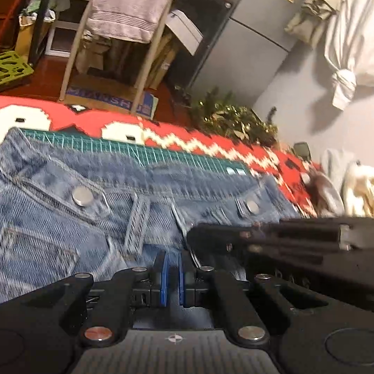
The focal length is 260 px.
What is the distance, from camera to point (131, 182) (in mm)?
227

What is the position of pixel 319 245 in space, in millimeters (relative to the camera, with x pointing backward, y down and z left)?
(-122, 30, -70)

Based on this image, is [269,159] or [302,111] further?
[302,111]

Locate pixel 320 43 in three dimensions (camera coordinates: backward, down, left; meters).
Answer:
(-1.309, -0.908, -0.850)

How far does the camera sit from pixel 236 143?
40.5cm

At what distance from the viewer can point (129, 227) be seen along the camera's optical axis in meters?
0.191

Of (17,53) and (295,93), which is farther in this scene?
(295,93)

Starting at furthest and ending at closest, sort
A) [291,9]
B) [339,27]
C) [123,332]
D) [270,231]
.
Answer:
[291,9] > [339,27] > [270,231] > [123,332]

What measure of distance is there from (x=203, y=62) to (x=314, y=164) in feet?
3.757

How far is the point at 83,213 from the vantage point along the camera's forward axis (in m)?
0.181

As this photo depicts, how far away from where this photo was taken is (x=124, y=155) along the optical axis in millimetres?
247

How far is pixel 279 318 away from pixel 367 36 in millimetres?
1488

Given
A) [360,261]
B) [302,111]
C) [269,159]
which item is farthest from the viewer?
[302,111]

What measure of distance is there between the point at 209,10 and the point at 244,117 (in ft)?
2.324

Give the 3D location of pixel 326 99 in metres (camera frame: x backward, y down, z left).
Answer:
(-1.337, -0.523, -0.836)

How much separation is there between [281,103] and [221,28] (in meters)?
0.663

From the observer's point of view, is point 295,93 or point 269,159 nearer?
point 269,159

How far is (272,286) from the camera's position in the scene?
8.6cm

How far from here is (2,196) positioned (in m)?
0.155

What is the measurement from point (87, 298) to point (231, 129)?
5.031ft

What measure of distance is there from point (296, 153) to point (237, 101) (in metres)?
0.594

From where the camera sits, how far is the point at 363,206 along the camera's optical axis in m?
0.334

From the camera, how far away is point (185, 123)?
1430mm
